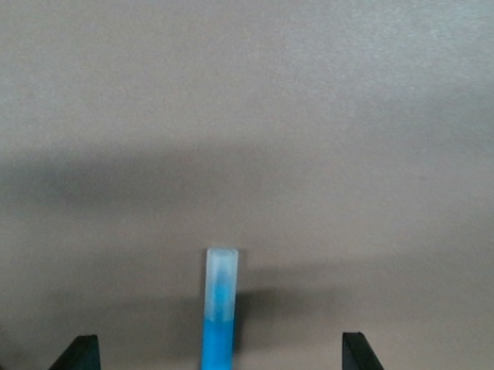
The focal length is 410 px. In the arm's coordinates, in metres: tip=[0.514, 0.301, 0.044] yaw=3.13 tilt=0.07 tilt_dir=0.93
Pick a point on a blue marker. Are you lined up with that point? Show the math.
Blue marker: pixel (223, 261)
Going straight down, the gripper lands at: (228, 301)
Offset right in the image ≈ -0.003 m
Offset up in the image ≈ 0.019 m
Image right, in the arm's axes = (cos(yaw), sin(yaw)) = (cos(3.13), sin(3.13)) = (-1.000, 0.012)
Image up, in the arm's axes = (-sin(yaw), cos(yaw)) = (-0.012, -1.000)
Move = offset right × image right + offset up × image up = -0.003 × (-1.000, 0.012) + 0.019 × (-0.012, -1.000) = (0.003, -0.019) m
Target = tip + move = (0.514, 0.301) + (0.003, -0.019) = (0.517, 0.282) m
Length of the move = √(0.003² + (-0.019)²) = 0.019 m
Lined up (within 0.02 m)? 0.019 < 0.02, so yes
